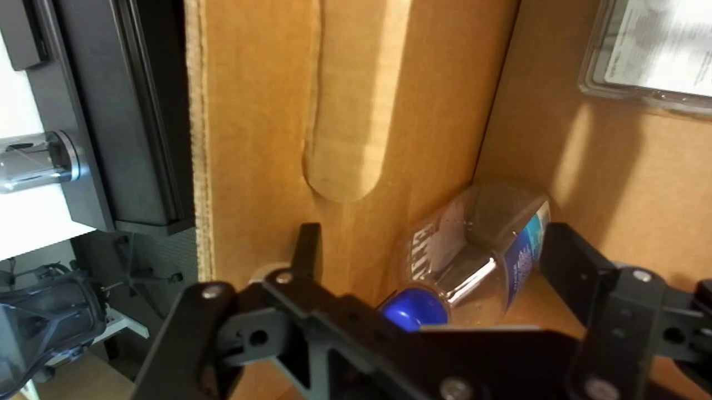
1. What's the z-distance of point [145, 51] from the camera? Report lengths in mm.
About 854 mm
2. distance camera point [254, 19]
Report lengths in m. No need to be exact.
About 0.11 m
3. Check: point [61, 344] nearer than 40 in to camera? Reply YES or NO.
NO
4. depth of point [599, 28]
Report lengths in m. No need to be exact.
About 0.26 m
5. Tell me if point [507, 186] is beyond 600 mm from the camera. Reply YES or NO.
NO
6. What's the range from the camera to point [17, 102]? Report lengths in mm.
About 1010 mm
